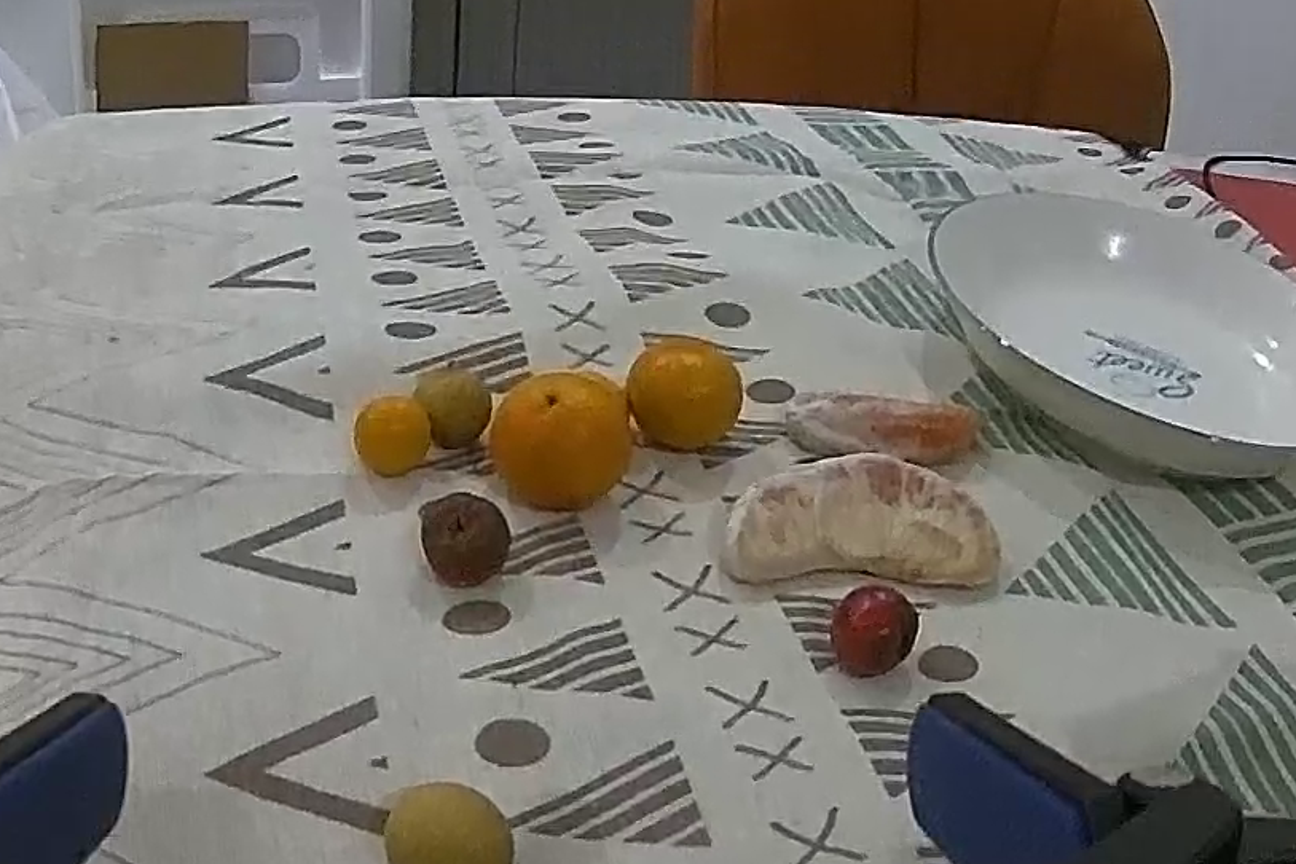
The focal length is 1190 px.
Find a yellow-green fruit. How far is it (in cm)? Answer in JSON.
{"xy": [450, 844], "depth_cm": 23.6}
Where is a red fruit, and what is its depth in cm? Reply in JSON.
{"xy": [874, 620], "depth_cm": 30.1}
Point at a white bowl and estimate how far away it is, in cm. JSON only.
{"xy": [1158, 340], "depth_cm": 47.4}
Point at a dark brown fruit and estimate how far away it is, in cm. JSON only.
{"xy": [458, 526], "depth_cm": 32.8}
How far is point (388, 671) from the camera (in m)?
0.300
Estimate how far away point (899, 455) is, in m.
0.384
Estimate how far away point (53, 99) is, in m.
1.735
